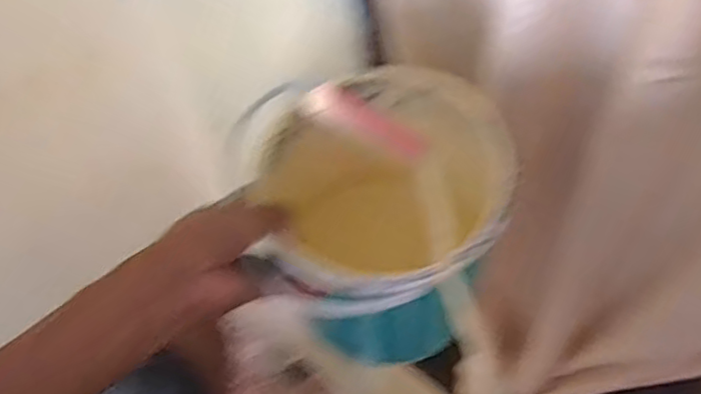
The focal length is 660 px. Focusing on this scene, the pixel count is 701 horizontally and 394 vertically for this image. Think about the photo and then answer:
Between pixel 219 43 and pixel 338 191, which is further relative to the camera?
pixel 219 43

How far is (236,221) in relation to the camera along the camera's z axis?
1.357 ft

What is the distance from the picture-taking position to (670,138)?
50.4 centimetres

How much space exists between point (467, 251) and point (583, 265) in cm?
30.9

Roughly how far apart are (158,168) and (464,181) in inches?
31.99

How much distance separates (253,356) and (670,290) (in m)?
2.30

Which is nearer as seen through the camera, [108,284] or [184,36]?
[108,284]

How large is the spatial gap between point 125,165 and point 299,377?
5.793 feet

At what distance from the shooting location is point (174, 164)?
118.5 centimetres

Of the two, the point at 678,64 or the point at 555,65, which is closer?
the point at 678,64

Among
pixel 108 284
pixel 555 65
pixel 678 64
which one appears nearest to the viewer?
pixel 108 284

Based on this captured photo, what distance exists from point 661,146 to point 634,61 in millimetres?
86

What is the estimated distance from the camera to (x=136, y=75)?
1183 millimetres

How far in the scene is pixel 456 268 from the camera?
0.44 m

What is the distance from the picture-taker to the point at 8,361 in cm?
36.4

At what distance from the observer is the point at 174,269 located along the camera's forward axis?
0.39 meters

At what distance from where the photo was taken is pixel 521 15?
51.7cm

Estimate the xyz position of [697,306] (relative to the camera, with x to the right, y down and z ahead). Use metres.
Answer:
(0.327, 0.103, 0.623)

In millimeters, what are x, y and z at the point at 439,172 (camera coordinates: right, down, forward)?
(66, -18, 489)

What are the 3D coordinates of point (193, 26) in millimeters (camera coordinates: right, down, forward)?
(-270, -293, 1137)

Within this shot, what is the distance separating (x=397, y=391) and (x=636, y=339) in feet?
6.34

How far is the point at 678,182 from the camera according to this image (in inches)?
20.92

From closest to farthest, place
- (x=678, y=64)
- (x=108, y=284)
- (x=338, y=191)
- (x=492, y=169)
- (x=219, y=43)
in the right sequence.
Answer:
(x=108, y=284) → (x=678, y=64) → (x=492, y=169) → (x=338, y=191) → (x=219, y=43)
